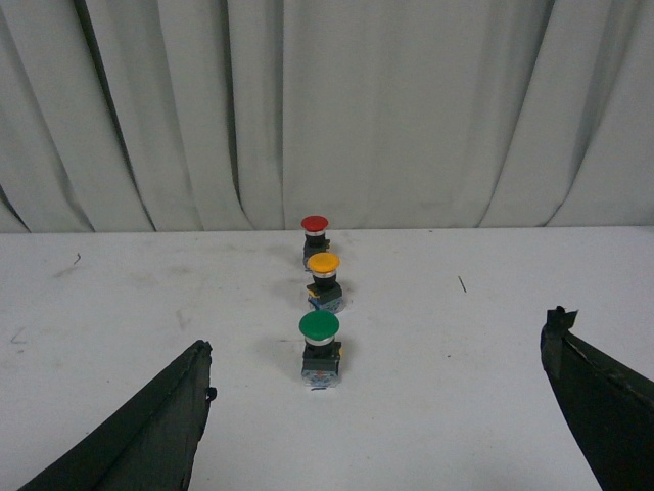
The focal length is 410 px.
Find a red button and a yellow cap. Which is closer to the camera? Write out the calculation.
Red button: pixel (314, 224), depth: about 57.1 cm
Yellow cap: pixel (321, 263), depth: about 48.4 cm
Compare the depths: 48.4 < 57.1
Closer: yellow cap
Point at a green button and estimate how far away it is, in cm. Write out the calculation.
Location: (319, 324)
Edges: (300, 331), (337, 319)
Size in pixels = sqrt((337 - 300)^2 + (331 - 319)^2) = 39 px
True size: about 3.7 cm
Depth = focal length * true size / size in pixels = 410 * 3.7 / 39 = 38.9 cm
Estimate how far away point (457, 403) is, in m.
0.40
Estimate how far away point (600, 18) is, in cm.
50.9
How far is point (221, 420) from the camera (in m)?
0.39
